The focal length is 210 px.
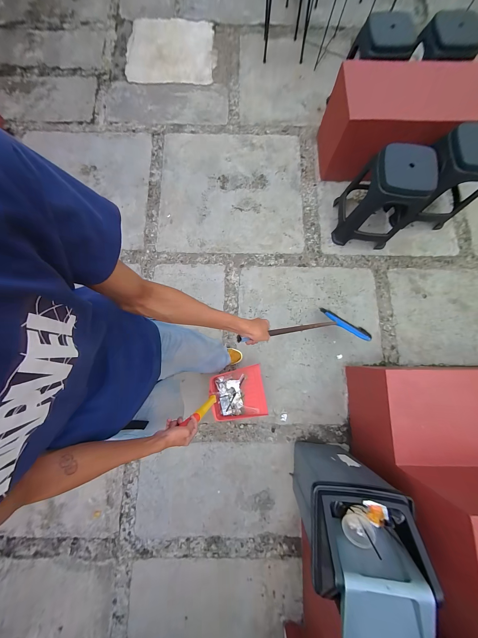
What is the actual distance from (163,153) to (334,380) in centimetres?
202.1

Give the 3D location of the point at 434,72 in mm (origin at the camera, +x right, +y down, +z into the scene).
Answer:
(1053, -1326, 1126)

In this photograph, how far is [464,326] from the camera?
1.301 m

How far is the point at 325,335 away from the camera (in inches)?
51.68

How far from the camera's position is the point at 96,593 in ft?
3.508

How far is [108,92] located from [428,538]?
10.776ft

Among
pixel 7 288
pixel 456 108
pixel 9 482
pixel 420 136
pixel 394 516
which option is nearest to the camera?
pixel 7 288

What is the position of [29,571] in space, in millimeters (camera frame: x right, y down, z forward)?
(-1075, 1294, 1072)

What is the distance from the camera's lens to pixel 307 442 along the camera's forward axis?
1.217 meters

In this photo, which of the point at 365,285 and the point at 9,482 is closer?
the point at 9,482

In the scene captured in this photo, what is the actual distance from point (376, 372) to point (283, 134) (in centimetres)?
177.3

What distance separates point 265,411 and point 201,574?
964 mm

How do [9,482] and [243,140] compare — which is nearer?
[9,482]

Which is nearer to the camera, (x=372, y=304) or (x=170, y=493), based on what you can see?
(x=170, y=493)

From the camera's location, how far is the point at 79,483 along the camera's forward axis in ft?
1.158

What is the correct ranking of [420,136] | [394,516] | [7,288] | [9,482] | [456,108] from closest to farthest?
[7,288] → [9,482] → [394,516] → [420,136] → [456,108]

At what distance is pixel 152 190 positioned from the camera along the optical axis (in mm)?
1550

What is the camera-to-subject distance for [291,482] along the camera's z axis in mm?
1176

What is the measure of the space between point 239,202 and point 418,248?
1232 millimetres

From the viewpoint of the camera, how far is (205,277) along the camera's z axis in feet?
4.605

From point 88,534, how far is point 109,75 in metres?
3.296

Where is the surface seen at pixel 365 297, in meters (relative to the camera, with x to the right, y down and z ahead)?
(0.829, -0.143, 1.364)

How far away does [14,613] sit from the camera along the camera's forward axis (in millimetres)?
1033
